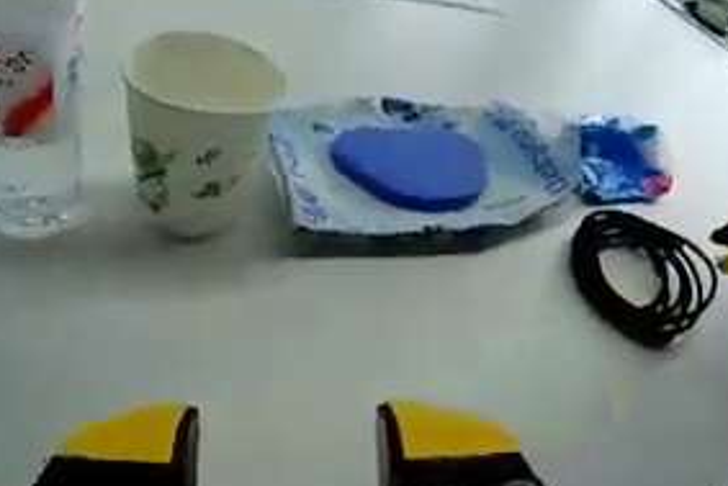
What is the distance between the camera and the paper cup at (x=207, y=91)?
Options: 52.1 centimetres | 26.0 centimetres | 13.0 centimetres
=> 26.0 centimetres
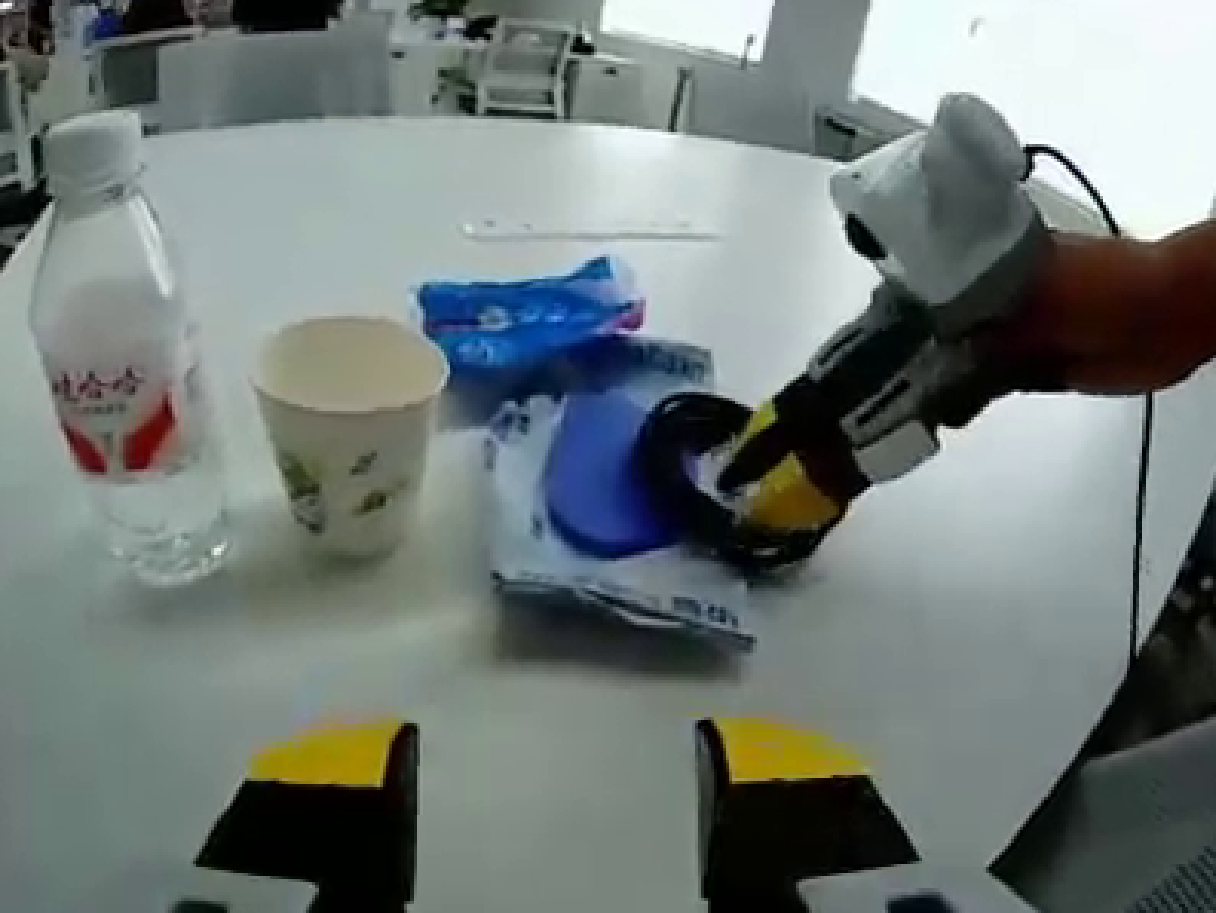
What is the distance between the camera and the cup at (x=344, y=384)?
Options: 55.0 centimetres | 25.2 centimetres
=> 25.2 centimetres
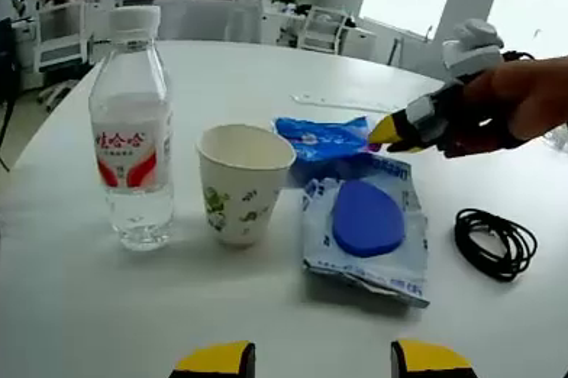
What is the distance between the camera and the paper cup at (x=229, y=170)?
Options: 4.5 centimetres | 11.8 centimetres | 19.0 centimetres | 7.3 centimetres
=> 19.0 centimetres
